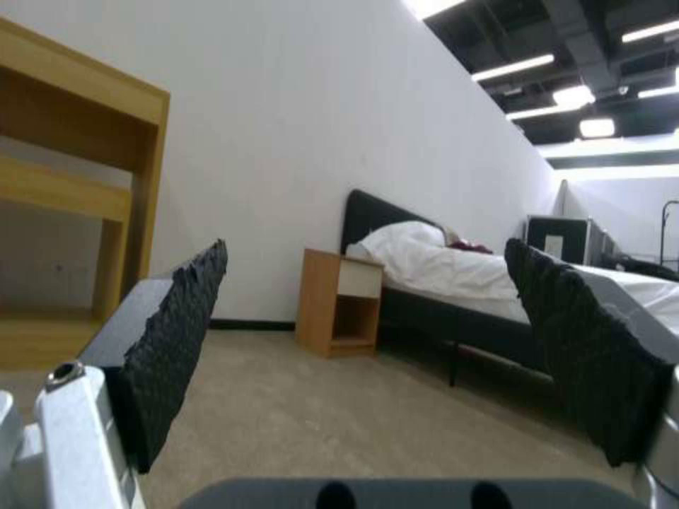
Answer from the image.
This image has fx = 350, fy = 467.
1. The point at (314, 180) or the point at (415, 78), farther from camera?
1: the point at (415, 78)
2: the point at (314, 180)
1
2. Report the depth value at the point at (585, 457).
1: 1.26 metres
2: 0.72 metres
1
3. please estimate depth for the point at (359, 240)
1: 2.59 metres
2: 1.84 metres
1
4. Depth to the point at (472, 102), please.
1: 1.79 metres
2: 3.59 metres
2
